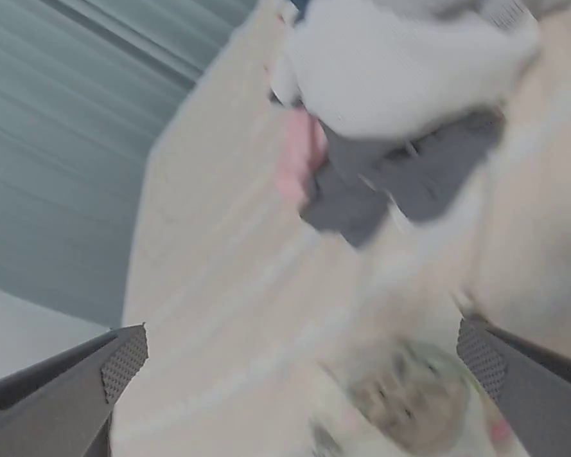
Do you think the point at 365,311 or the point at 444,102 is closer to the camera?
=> point at 444,102
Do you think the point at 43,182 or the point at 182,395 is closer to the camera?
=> point at 182,395
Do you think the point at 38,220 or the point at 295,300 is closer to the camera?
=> point at 295,300
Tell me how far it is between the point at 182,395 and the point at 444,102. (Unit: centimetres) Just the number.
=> 37.6
